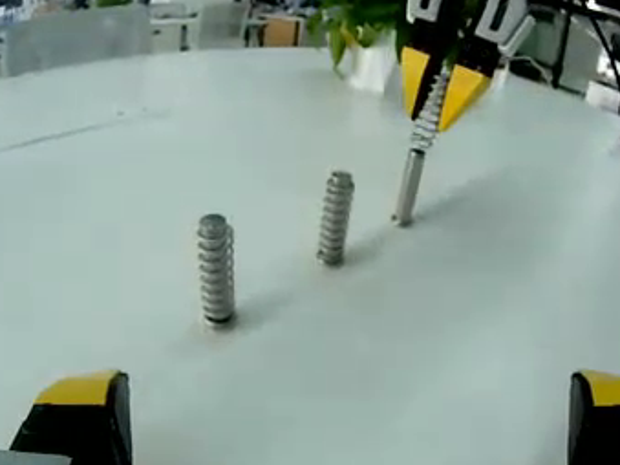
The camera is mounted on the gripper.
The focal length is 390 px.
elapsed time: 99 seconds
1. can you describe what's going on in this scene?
a black and yellow gripper is holding a spring at the top of a metal pin on a white table, and two more pins with springs around them stand nearby. parts of another black and yellow gripper show at the bottom corners. behind the table there's a leafy green plant in a white pot and what looks like an office.
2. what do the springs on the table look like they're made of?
they look like they're made of metal.
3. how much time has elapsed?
99 seconds
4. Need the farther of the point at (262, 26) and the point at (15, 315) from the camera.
The point at (262, 26).
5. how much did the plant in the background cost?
i can't tell what the plant cost from a photo.
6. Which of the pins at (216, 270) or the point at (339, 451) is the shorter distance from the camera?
The point at (339, 451).
